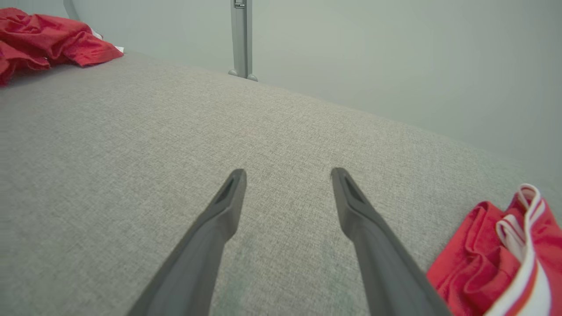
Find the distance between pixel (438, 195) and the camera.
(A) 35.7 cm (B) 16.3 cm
(B) 16.3 cm
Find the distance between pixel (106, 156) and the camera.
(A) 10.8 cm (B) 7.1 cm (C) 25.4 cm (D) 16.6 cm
(D) 16.6 cm
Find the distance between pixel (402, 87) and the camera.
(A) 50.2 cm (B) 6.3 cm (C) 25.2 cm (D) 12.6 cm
(A) 50.2 cm
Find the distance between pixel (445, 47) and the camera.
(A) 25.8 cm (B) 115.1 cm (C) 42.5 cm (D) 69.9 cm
(C) 42.5 cm
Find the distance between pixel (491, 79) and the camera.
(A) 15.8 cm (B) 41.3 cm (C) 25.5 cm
(B) 41.3 cm
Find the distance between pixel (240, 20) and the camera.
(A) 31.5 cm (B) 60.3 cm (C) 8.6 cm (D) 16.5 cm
(B) 60.3 cm
